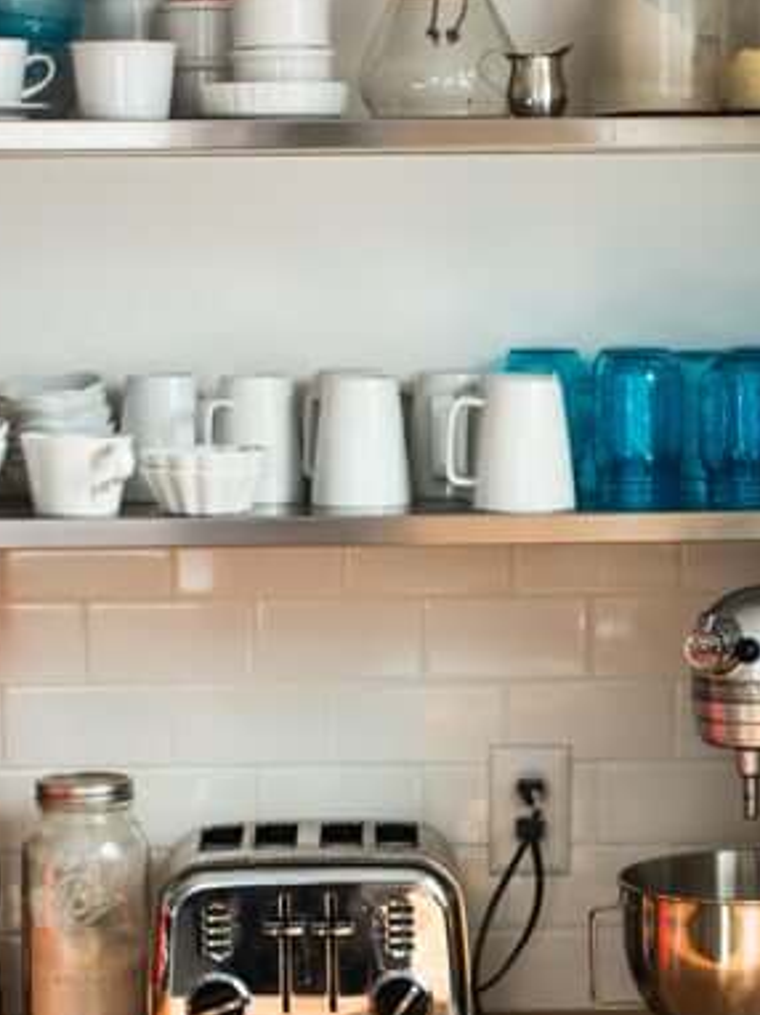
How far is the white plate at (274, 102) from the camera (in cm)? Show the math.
Opposite edges: (200, 99), (348, 99)
True size ~ 14.3 cm
Size in the image = 348 - 200 = 148 px
Focal length ~ 3180 px
Distance from the camera = focal length * true size / size in the image = 3180 * 14.3 / 148 = 307.3 cm
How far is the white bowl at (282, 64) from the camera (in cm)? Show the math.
Opposite edges: (229, 64), (335, 62)
True size ~ 10.2 cm
Size in the image = sqrt((335 - 229)**2 + (64 - 62)**2) = 106 px
Distance from the camera = focal length * true size / size in the image = 3180 * 10.2 / 106 = 306.0 cm
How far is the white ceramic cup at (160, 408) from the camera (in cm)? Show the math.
Opposite edges: (160, 372), (160, 450)
True size ~ 7.9 cm
Size in the image = 450 - 372 = 78 px
Distance from the camera = focal length * true size / size in the image = 3180 * 7.9 / 78 = 322.1 cm
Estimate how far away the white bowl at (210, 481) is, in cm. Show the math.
Opposite edges: (140, 475), (265, 475)
True size ~ 12.2 cm
Size in the image = 265 - 140 = 125 px
Distance from the camera = focal length * true size / size in the image = 3180 * 12.2 / 125 = 310.4 cm
